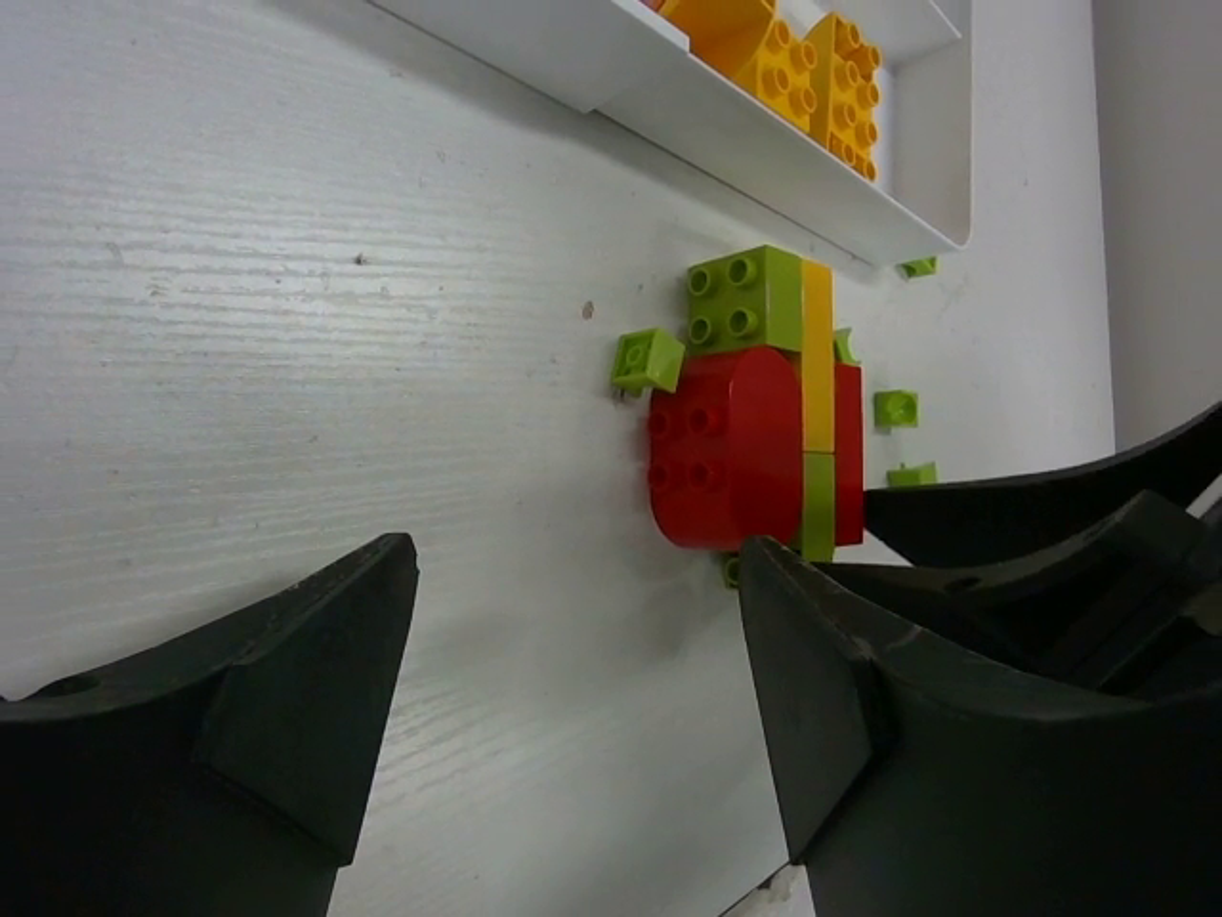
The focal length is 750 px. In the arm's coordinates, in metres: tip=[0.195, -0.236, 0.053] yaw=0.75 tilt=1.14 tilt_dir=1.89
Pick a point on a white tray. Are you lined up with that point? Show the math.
White tray: pixel (613, 58)
Going straight down, the gripper lands at: (451, 546)
Offset right in the image: about 0.027 m
Offset up in the image: about 0.126 m
Image right, in the arm's axes = (cos(yaw), sin(yaw)) = (cos(0.75), sin(0.75)) = (0.732, 0.682)
Image up, in the arm's axes = (-sin(yaw), cos(yaw)) = (-0.682, 0.732)
Move = offset right * image right + offset up * image up = 0.027 * (0.732, 0.682) + 0.126 * (-0.682, 0.732) = (-0.066, 0.111) m
Target = tip + move = (0.195, -0.236) + (-0.066, 0.111) = (0.129, -0.125) m
Distance to move = sqrt((-0.066)^2 + 0.111^2) = 0.129 m
Lined up (within 0.02 m)? 0.129 >= 0.02, so no
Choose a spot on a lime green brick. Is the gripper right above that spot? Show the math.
Lime green brick: pixel (825, 501)
Going straight down, the gripper lands at: (451, 546)
Offset right in the image: about 0.121 m
Offset up in the image: about 0.013 m
Image right, in the arm's axes = (cos(yaw), sin(yaw)) = (cos(0.75), sin(0.75)) = (0.732, 0.682)
Image up, in the arm's axes = (-sin(yaw), cos(yaw)) = (-0.682, 0.732)
Move = offset right * image right + offset up * image up = 0.121 * (0.732, 0.682) + 0.013 * (-0.682, 0.732) = (0.080, 0.092) m
Target = tip + move = (0.195, -0.236) + (0.080, 0.092) = (0.275, -0.144) m
Distance to move = sqrt(0.080^2 + 0.092^2) = 0.122 m
Lined up (within 0.02 m)? 0.122 >= 0.02, so no
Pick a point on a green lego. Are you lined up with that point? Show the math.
Green lego: pixel (745, 297)
Going straight down, the gripper lands at: (451, 546)
Offset right in the image: about 0.088 m
Offset up in the image: about 0.075 m
Image right, in the arm's axes = (cos(yaw), sin(yaw)) = (cos(0.75), sin(0.75)) = (0.732, 0.682)
Image up, in the arm's axes = (-sin(yaw), cos(yaw)) = (-0.682, 0.732)
Move = offset right * image right + offset up * image up = 0.088 * (0.732, 0.682) + 0.075 * (-0.682, 0.732) = (0.013, 0.115) m
Target = tip + move = (0.195, -0.236) + (0.013, 0.115) = (0.208, -0.121) m
Distance to move = sqrt(0.013^2 + 0.115^2) = 0.116 m
Lined up (within 0.02 m)? 0.116 >= 0.02, so no
